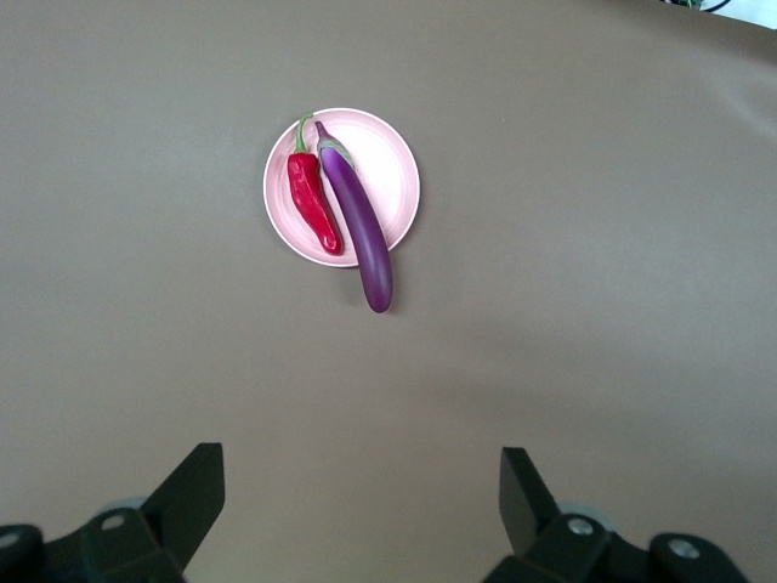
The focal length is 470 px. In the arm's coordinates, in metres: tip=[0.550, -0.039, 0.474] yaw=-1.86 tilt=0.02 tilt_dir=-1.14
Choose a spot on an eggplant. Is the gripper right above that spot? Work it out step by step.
Eggplant: pixel (373, 260)
Spot straight below the gripper: (379, 316)
Gap right in the picture ≈ -0.006 m
Gap up in the picture ≈ 0.075 m
Picture right, in the arm's axes = (cos(yaw), sin(yaw)) = (cos(-1.86), sin(-1.86)) = (-0.285, -0.958)
Picture up, in the arm's axes = (-sin(yaw), cos(yaw)) = (0.958, -0.285)
Move = gap right × picture right + gap up × picture up = -0.006 × (-0.285, -0.958) + 0.075 × (0.958, -0.285) = (0.074, -0.016) m
Target = tip + move = (0.550, -0.039) + (0.074, -0.016) = (0.624, -0.055) m
Distance to move = √(0.074² + (-0.016)²) = 0.076 m
Lined up (within 0.02 m)? 0.076 ≥ 0.02, so no
